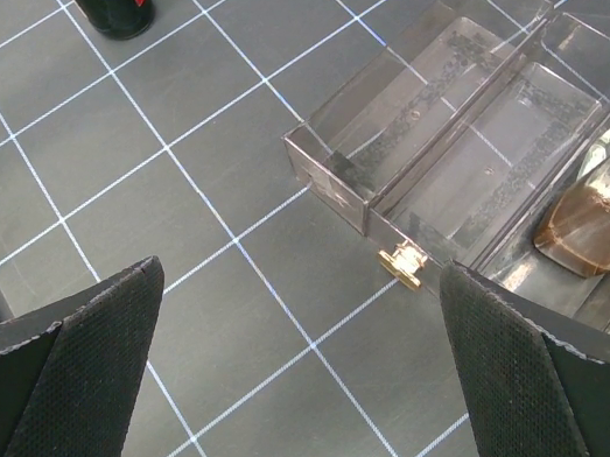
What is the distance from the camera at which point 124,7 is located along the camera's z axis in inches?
16.14

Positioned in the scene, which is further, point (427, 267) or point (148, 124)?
point (148, 124)

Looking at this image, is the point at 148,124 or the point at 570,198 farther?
the point at 148,124

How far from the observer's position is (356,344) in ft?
1.124

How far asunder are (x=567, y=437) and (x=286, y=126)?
13.89 inches

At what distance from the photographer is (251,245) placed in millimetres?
371

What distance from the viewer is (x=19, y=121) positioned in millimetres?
424

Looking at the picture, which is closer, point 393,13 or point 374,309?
point 374,309

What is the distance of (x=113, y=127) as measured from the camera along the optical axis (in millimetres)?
414

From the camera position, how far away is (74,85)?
0.431m

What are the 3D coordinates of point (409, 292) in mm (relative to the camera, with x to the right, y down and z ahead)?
(80, 48, 350)

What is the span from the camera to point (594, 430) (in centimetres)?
7.1

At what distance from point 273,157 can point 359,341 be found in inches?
6.60

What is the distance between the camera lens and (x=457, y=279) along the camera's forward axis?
0.135 m

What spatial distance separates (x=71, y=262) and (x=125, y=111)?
0.145 meters

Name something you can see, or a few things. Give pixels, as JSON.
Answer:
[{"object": "clear divided rack", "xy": [458, 111]}]

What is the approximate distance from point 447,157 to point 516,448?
1.018ft

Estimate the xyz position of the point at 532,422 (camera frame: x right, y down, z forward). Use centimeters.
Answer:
(4.5, 3.8, 9.0)
